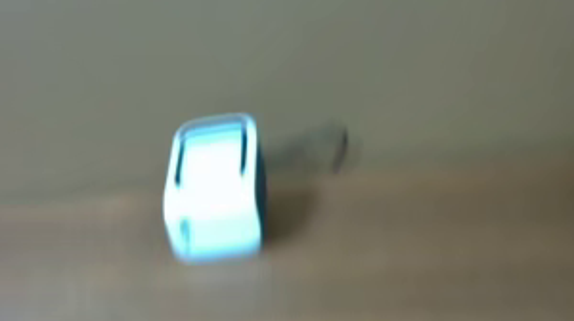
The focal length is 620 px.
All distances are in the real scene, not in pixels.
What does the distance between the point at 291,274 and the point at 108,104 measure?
318 millimetres

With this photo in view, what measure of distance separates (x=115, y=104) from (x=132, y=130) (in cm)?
3.6

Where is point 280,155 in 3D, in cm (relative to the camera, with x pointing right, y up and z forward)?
(-0.5, 0.5, 73.0)

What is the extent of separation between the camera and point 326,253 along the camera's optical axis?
0.58m

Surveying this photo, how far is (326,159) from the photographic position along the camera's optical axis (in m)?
0.72

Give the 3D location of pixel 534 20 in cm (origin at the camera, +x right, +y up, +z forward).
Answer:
(24.9, 14.1, 60.2)

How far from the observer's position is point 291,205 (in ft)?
2.19

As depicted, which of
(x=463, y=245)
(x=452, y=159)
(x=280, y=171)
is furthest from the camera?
(x=280, y=171)

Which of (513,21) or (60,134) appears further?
(60,134)

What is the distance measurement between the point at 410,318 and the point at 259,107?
0.32m

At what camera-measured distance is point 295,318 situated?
507 millimetres

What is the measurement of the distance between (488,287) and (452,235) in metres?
0.08

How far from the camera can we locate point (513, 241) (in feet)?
1.73

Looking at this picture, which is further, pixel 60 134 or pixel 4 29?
pixel 60 134

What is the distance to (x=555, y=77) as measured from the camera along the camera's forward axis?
2.048 feet

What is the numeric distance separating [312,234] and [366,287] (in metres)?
0.10

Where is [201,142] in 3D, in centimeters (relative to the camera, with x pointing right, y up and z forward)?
(-8.4, 1.8, 64.9)

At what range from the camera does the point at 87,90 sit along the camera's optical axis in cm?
73.3

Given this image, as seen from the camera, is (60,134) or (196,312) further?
(60,134)

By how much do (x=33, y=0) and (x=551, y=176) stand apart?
0.57 meters

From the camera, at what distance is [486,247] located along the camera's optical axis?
529 mm

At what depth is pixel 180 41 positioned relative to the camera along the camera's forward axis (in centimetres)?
68.3

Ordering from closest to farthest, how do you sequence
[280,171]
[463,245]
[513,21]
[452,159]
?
1. [463,245]
2. [513,21]
3. [452,159]
4. [280,171]
